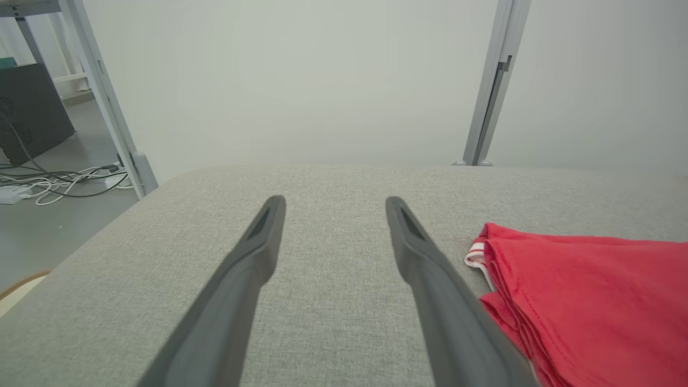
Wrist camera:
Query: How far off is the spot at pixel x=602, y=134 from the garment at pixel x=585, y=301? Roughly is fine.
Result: about 29 in
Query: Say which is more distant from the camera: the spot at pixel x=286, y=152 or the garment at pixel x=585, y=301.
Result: the spot at pixel x=286, y=152
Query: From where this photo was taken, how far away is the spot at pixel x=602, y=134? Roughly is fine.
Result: about 26 in
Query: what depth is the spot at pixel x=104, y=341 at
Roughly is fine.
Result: about 7 in
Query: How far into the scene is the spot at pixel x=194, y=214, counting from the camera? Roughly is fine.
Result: about 13 in
